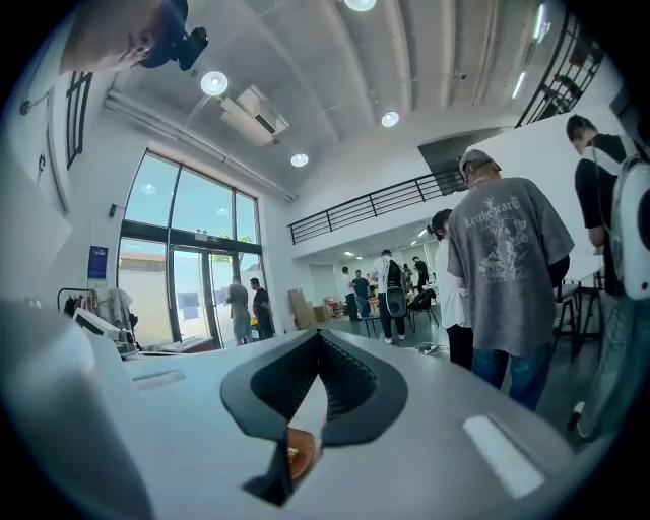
Between the surface at column 420, row 334 and the surface at column 246, row 262, the object deeper in the scene is the surface at column 246, row 262.
Between the surface at column 378, row 168 and the surface at column 219, row 221, the object deeper in the scene is the surface at column 378, row 168.
Between the surface at column 435, row 167 and the surface at column 362, row 136, the object deeper in the scene is the surface at column 362, row 136.
The distance separating the surface at column 246, row 262 and the surface at column 420, row 334 is roughly 433 centimetres.
Measured in 3D, the distance from the surface at column 378, row 168 to the surface at column 297, row 324 is 551 centimetres.
The picture puts the surface at column 297, row 324 at a depth of 433 centimetres.
